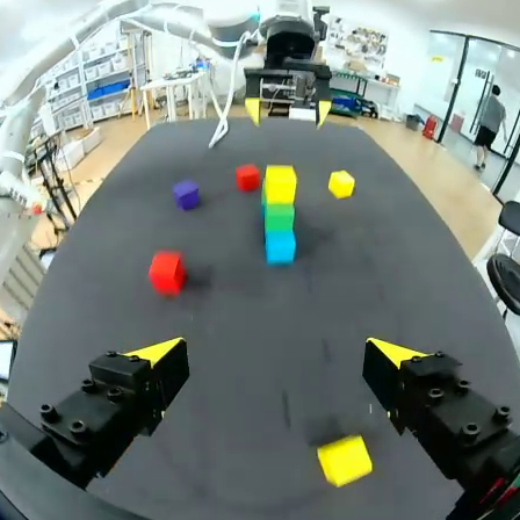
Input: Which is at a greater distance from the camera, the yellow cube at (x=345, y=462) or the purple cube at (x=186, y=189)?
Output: the purple cube
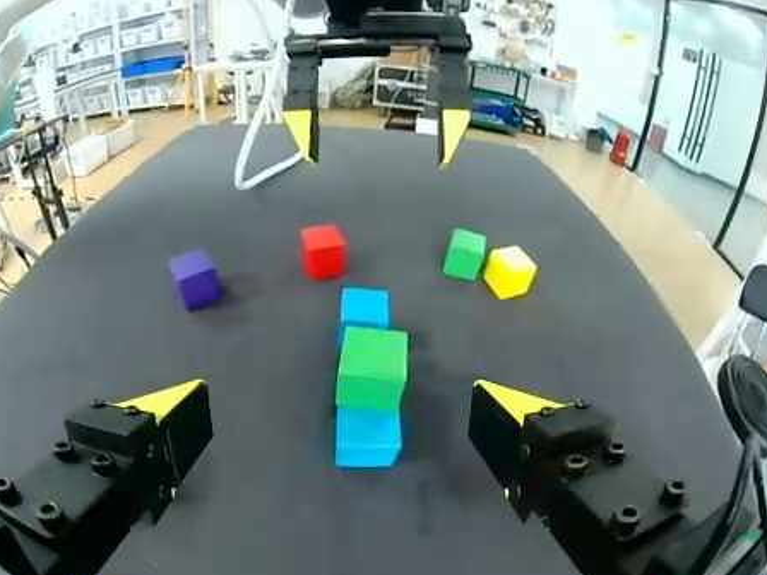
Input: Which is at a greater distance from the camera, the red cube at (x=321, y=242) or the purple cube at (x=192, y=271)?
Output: the red cube
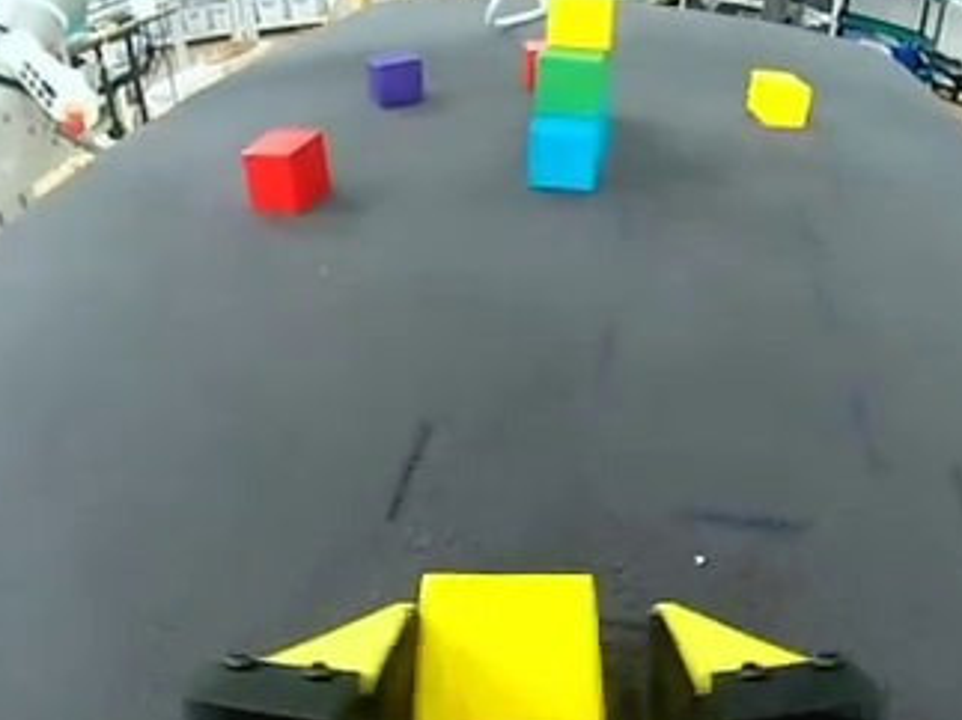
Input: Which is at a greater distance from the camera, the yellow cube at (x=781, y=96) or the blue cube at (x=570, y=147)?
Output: the yellow cube
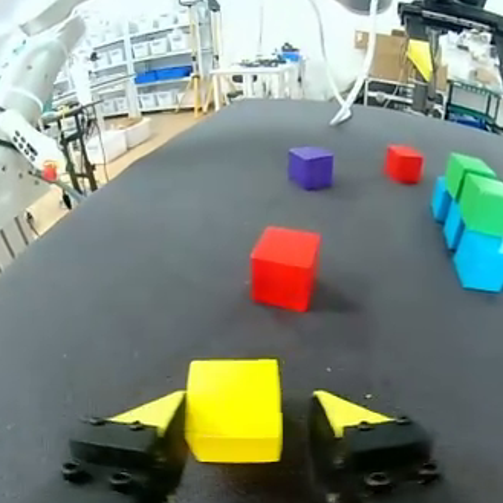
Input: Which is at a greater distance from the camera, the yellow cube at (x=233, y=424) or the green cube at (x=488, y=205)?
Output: the green cube
